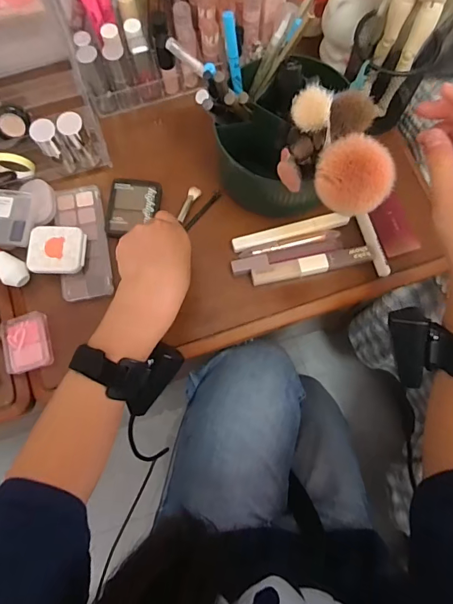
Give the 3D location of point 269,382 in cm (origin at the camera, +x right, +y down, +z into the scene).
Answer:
(5.8, 11.0, 57.4)

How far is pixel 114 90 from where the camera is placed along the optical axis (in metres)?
0.495

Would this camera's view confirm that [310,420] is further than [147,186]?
Yes

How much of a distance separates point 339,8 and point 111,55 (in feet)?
0.818

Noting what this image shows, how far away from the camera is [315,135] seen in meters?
0.334

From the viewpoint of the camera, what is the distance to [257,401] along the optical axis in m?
0.559

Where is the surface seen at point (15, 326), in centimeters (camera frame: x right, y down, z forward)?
(-22.1, 2.5, 44.0)

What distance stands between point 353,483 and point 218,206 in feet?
1.573

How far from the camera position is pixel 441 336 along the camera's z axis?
0.364 meters

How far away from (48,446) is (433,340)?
0.337 meters

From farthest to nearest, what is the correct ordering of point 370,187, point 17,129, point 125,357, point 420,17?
point 17,129
point 420,17
point 125,357
point 370,187

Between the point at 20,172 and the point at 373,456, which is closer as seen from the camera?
the point at 20,172

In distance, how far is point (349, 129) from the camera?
1.017 ft

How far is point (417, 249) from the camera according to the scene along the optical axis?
1.504ft

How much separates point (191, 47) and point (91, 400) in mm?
396

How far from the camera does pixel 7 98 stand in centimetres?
46.2

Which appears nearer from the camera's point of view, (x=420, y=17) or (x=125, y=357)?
(x=125, y=357)

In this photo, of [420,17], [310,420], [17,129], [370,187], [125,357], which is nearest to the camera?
[370,187]

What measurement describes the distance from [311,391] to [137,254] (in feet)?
1.729

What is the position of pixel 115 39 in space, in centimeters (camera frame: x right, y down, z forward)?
(-12.1, -28.6, 45.9)

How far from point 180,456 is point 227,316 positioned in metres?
0.257

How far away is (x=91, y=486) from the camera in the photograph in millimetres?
364

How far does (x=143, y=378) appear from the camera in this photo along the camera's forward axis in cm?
38.4
